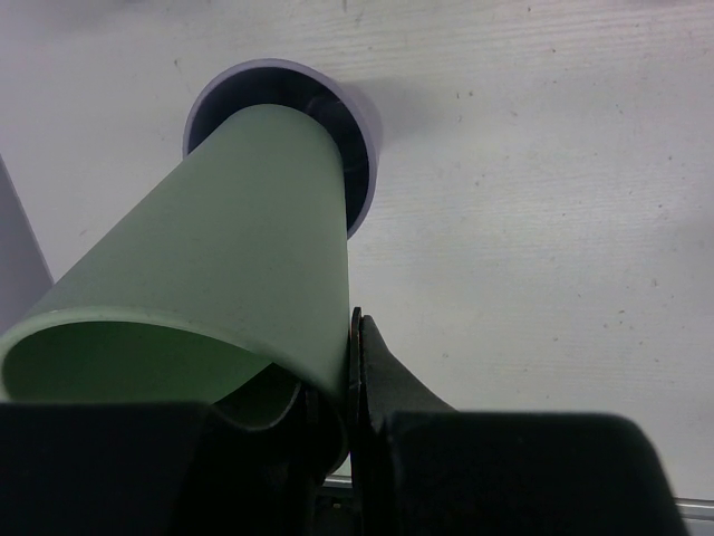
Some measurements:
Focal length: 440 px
Checking the spot at pixel (618, 162) against the spot at pixel (54, 121), the one with less depth is the spot at pixel (618, 162).
The estimated distance from the spot at pixel (442, 146) to the spot at pixel (529, 405) is 23.0 centimeters.
The spot at pixel (383, 257) lies at roughly 33.5 centimeters from the camera.
